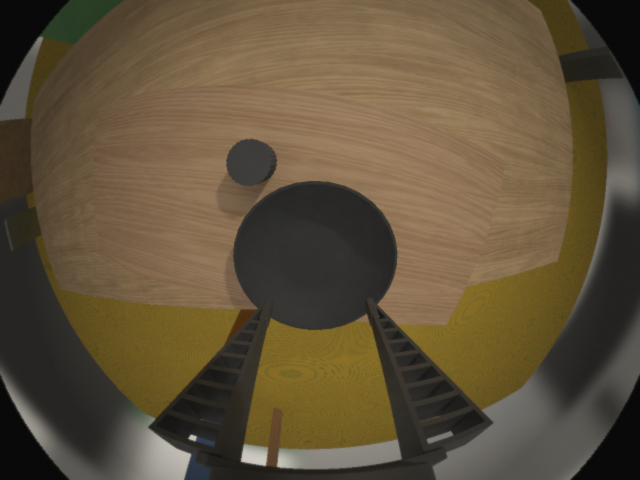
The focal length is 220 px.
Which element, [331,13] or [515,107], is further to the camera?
[515,107]

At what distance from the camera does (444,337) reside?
157.4 cm

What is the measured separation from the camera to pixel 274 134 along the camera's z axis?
0.688 feet

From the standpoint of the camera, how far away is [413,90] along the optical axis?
0.628ft

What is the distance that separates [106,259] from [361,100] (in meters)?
0.48

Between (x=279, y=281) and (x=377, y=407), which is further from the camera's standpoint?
(x=377, y=407)

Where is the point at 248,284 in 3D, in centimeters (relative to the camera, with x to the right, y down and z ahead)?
(-8.3, 5.2, 23.7)

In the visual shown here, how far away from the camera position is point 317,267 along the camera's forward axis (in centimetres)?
25.9

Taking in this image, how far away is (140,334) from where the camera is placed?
1.58m

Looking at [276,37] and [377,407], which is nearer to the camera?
[276,37]

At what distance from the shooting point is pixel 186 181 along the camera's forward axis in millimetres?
223

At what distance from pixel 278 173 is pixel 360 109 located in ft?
0.38

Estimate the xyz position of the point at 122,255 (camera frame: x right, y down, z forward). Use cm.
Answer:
(-33.4, 2.6, 25.6)

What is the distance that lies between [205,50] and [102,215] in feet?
1.00

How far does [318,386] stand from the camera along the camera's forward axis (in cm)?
175.4

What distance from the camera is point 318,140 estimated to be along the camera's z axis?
0.700 feet

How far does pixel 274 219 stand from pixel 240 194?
0.05 m
